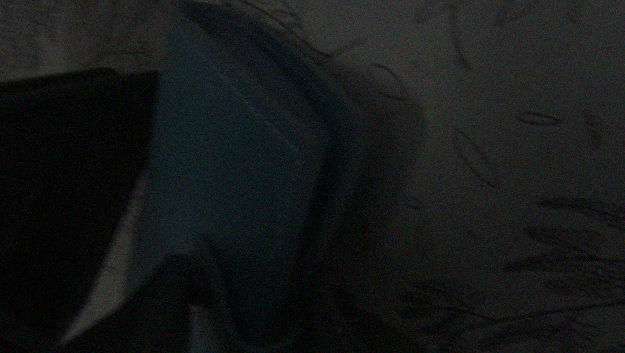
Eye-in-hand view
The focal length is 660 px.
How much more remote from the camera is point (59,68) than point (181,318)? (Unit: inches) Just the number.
5.4
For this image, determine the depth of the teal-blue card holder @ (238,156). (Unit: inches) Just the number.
5.2
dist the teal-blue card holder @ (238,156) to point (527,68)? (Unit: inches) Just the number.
2.2
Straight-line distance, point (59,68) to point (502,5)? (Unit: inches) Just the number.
7.6
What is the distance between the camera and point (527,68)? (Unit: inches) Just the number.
4.4
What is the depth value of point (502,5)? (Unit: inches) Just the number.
4.5
